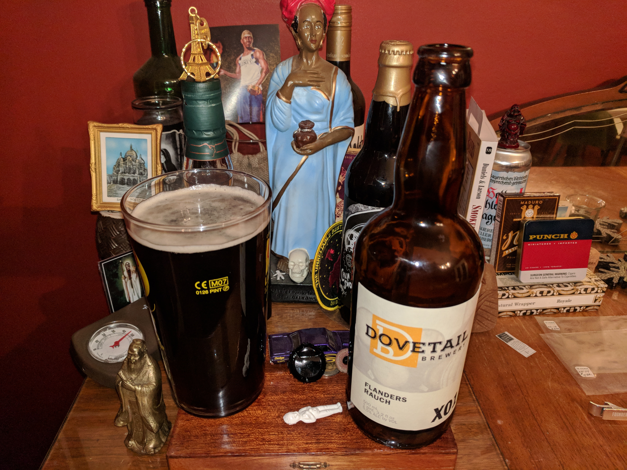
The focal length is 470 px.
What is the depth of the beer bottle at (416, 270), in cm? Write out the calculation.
Edge pixels: (432, 43), (408, 448)
True span: about 24.1 cm
Span in the image = sqrt((432 - 408)^2 + (448 - 43)^2) = 406 px
Distance = focal length * true span / span in the image = 470 * 24.1 / 406 = 27.9 cm
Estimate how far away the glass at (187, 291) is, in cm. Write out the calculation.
Edge pixels: (182, 170), (241, 409)
True span: about 16.5 cm
Span in the image = sqrt((241 - 182)^2 + (409 - 170)^2) = 246 px
Distance = focal length * true span / span in the image = 470 * 16.5 / 246 = 31.5 cm
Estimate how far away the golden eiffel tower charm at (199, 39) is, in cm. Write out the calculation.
Edge pixels: (191, 6), (185, 79)
True span: about 5.7 cm
Span in the image = sqrt((191 - 185)^2 + (79 - 6)^2) = 73 px
Distance = focal length * true span / span in the image = 470 * 5.7 / 73 = 36.7 cm
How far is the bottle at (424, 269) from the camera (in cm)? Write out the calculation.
Edge pixels: (434, 43), (406, 447)
True span: about 24.0 cm
Span in the image = sqrt((434 - 406)^2 + (447 - 43)^2) = 405 px
Distance = focal length * true span / span in the image = 470 * 24.0 / 405 = 27.9 cm
